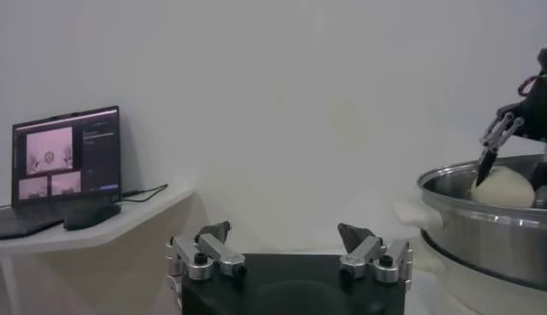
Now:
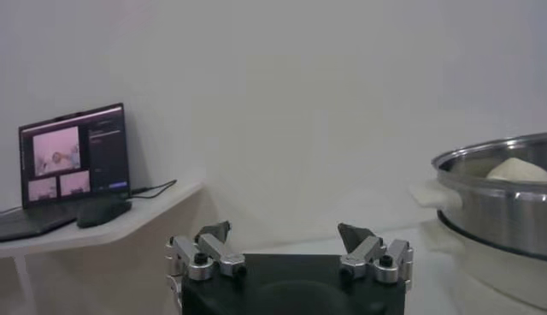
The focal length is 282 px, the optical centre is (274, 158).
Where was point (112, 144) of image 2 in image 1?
[105, 146]
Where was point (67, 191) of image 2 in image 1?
[57, 191]
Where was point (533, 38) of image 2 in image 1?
[523, 60]
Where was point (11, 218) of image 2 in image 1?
[1, 217]
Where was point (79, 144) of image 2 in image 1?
[72, 144]
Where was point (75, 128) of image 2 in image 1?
[69, 129]
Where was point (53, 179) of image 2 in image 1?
[44, 178]
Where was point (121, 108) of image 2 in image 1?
[117, 110]
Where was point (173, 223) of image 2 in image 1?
[163, 228]
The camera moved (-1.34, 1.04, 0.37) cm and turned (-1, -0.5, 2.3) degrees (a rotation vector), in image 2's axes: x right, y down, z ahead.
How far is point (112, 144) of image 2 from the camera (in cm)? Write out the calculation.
Same point in image 1: (105, 146)
Lens distortion: small
Corrected for the turn = (105, 146) rotated by (1, 0.5, -2.3) degrees = (108, 148)
Parallax in x = 108 − 112 = -4 px, too small to triangulate
Depth by eye ≈ 79.0 cm
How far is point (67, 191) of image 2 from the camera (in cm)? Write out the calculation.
Same point in image 1: (57, 191)
Lens distortion: small
Corrected for the turn = (57, 191) rotated by (1, 0.5, -2.3) degrees = (63, 194)
Parallax in x = 63 − 67 = -4 px, too small to triangulate
Depth by eye ≈ 81.0 cm
